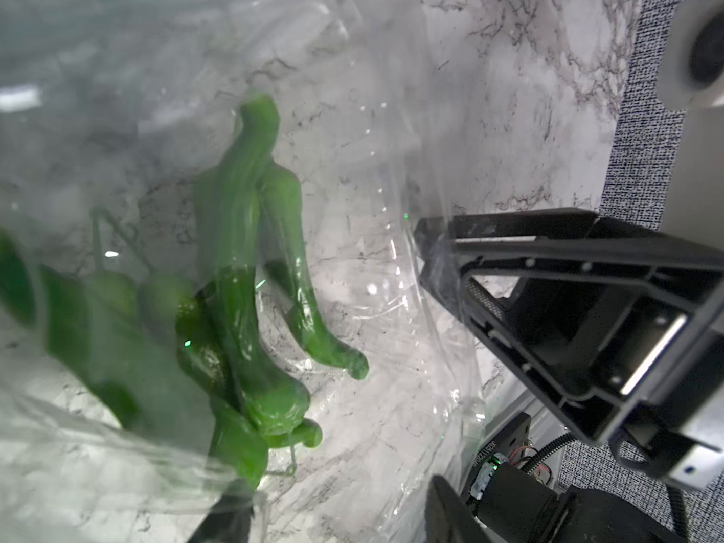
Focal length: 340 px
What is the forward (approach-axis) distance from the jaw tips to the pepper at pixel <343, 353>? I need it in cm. 8.0 cm
